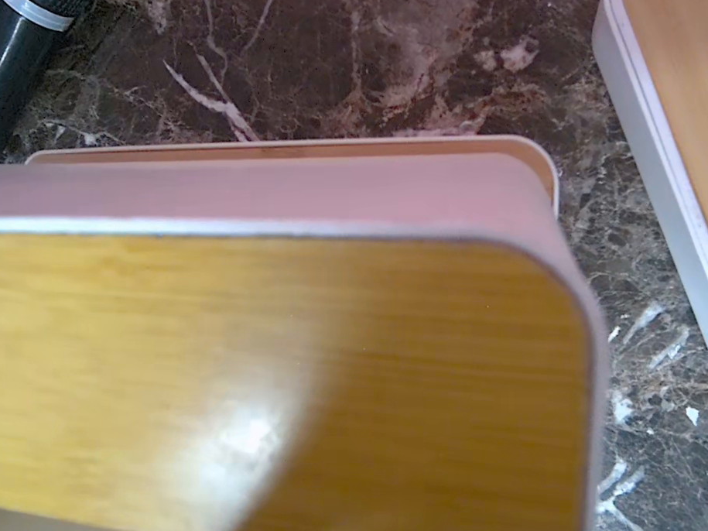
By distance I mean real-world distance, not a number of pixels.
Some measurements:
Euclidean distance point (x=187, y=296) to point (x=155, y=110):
0.275m
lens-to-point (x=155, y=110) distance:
0.309m
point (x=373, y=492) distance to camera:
0.065m
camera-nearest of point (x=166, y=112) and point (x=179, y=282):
point (x=179, y=282)
